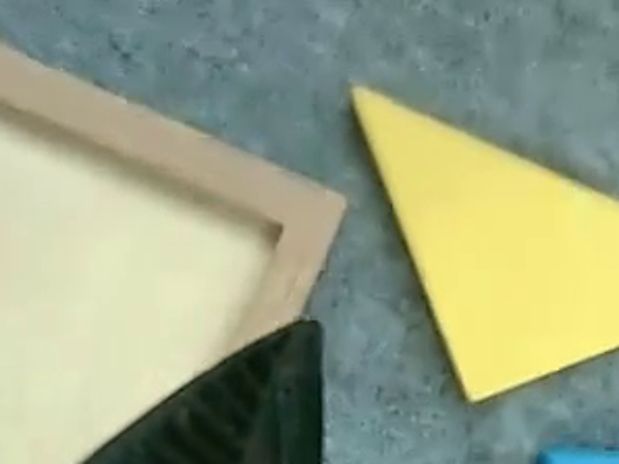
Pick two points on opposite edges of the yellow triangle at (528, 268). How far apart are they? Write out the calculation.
Actual size ~ 4.8 cm
Opposite edges: (471, 398), (568, 180)
Apparent size = sqrt((568 - 471)**2 + (398 - 180)**2) = 239 px
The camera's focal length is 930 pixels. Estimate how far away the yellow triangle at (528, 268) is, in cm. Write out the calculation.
Depth = focal length * actual size / apparent size = 930 * 4.8 / 239 = 18.7 cm
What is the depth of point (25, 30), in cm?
19.9
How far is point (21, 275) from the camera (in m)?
0.19
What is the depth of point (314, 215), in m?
0.19
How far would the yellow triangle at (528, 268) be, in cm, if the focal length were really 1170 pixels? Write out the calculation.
Depth = focal length * actual size / apparent size = 1170 * 4.8 / 239 = 23.5 cm
